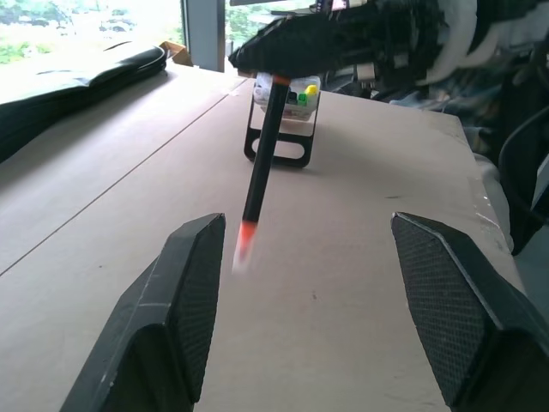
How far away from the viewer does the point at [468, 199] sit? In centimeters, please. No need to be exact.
Maybe 37 centimeters.
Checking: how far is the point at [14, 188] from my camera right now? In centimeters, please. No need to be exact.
Somewhere near 31 centimeters.
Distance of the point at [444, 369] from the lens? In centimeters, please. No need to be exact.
Estimated at 7 centimeters.
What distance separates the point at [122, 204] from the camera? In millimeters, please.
About 294 millimeters from the camera.
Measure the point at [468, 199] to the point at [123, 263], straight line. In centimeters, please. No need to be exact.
Roughly 35 centimeters.
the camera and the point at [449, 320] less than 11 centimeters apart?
Yes
